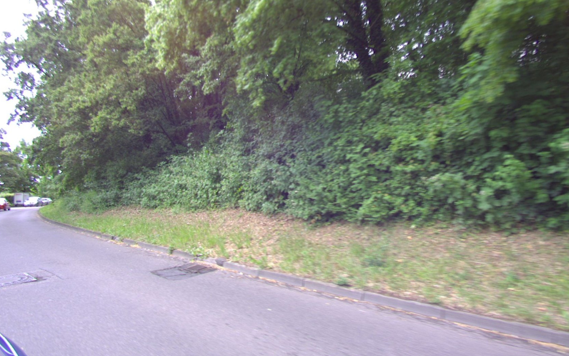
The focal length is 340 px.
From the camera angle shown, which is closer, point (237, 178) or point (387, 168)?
point (387, 168)

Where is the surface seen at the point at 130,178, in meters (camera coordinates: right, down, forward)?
(-7.86, 0.02, 17.40)

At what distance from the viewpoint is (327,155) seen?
737 cm

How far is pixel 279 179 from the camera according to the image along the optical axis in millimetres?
8479

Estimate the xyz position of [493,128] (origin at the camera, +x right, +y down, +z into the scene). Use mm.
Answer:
(3143, -723, 5122)

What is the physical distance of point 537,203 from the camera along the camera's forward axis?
16.3ft

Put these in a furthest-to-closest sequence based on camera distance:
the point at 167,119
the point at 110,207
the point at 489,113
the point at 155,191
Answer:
the point at 167,119 → the point at 110,207 → the point at 155,191 → the point at 489,113

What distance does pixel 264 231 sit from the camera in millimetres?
7927

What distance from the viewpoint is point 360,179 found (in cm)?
675

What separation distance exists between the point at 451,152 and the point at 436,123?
56cm

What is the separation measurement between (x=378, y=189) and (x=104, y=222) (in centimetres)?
1171

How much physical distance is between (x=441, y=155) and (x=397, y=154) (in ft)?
2.49

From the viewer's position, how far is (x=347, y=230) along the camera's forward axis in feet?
22.1

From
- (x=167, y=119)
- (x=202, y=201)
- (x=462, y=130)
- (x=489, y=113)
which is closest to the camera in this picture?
(x=489, y=113)

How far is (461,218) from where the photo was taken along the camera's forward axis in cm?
572

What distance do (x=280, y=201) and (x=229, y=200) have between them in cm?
269

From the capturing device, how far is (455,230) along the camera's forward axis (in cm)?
562

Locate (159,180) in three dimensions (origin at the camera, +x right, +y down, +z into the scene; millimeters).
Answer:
(-5160, 102, 14050)

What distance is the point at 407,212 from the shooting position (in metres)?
6.04

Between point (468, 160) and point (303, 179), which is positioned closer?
point (468, 160)

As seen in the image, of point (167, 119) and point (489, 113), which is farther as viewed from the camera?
point (167, 119)

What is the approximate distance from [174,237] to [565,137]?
814 cm

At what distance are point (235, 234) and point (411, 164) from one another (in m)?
4.21
